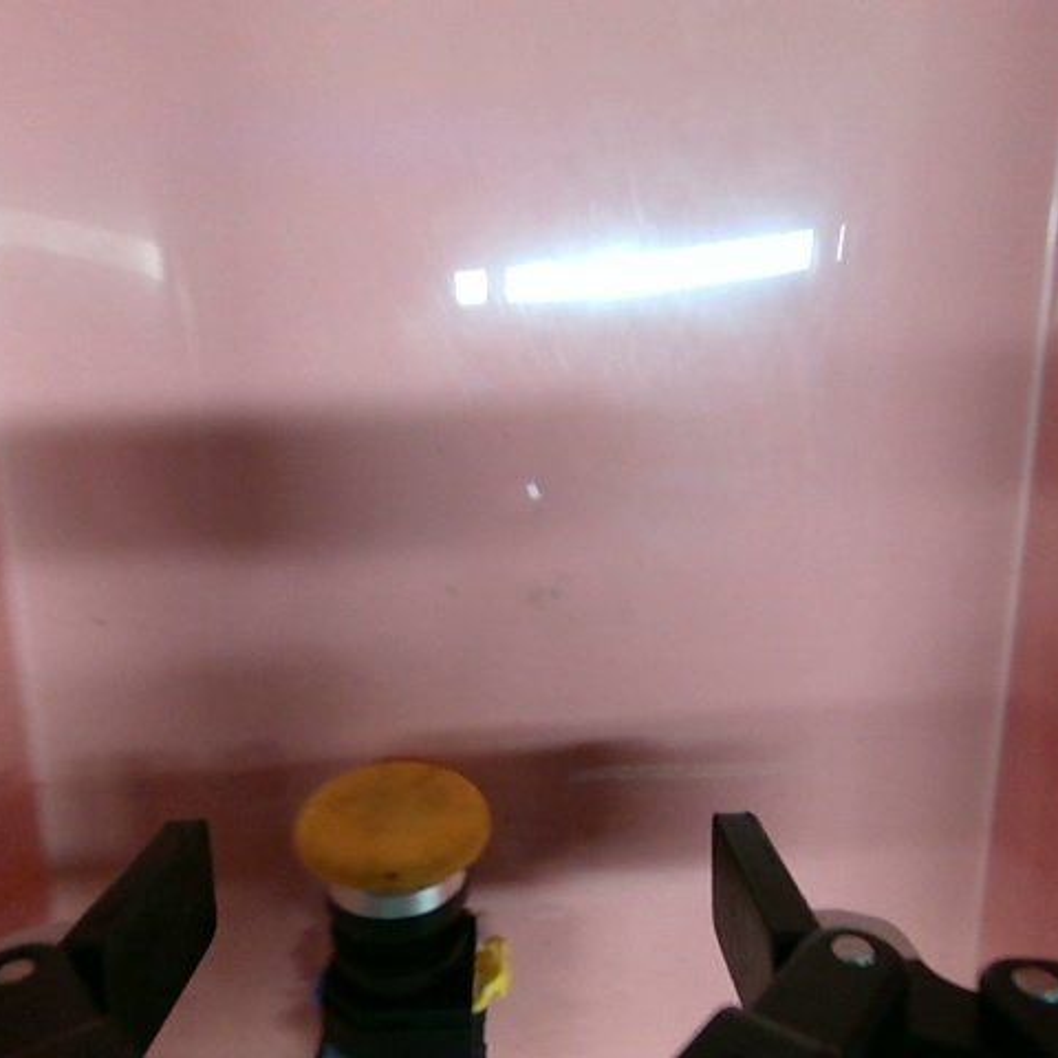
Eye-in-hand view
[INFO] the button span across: 40 mm
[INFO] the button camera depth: 161 mm
